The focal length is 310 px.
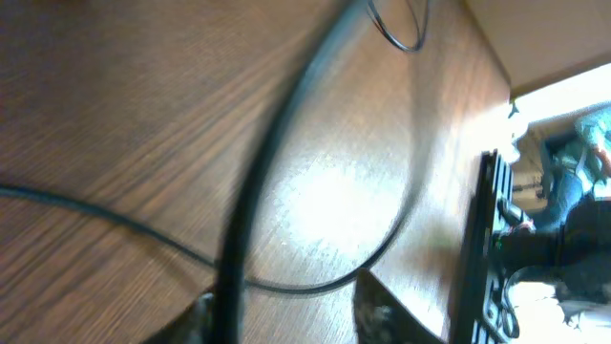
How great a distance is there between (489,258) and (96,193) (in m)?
0.419

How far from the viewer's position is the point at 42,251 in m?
0.152

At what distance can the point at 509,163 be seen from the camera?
0.526 m

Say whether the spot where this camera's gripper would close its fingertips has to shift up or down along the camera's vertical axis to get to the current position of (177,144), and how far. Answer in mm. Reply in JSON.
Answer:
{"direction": "up", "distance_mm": 52}

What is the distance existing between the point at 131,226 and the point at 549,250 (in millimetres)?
415

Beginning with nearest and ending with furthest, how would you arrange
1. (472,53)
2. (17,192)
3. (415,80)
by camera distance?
(17,192) < (415,80) < (472,53)

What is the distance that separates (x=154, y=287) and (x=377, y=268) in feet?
0.646

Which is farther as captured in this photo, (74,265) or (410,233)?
(410,233)

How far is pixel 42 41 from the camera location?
0.175 m

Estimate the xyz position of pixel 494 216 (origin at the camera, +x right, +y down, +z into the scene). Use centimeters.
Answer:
(26.0, 6.1, 42.7)

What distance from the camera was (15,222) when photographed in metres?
0.149

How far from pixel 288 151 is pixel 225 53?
0.311 feet

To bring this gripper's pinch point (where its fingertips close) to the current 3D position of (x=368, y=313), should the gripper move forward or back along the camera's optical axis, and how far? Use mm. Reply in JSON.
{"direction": "back", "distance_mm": 20}

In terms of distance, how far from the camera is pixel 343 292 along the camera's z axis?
26.2 centimetres

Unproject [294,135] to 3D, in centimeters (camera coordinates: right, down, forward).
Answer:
(-1.0, -3.3, 27.4)

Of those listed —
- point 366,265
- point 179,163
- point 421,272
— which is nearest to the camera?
point 179,163

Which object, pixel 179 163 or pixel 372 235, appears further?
pixel 372 235

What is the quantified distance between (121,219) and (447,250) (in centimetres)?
35.2

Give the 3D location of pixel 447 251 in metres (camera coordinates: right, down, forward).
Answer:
(0.173, 0.097, 0.379)

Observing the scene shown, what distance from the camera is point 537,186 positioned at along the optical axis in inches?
80.44

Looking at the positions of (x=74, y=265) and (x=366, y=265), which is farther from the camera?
(x=366, y=265)

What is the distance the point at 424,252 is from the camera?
1.145 ft

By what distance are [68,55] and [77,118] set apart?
0.130 feet

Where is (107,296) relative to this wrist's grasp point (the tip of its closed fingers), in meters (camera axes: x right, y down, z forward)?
(-0.105, 0.032, 0.068)

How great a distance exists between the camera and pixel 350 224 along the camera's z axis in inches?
11.35

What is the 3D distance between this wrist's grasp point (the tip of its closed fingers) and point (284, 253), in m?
0.145

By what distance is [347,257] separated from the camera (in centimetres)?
27.4
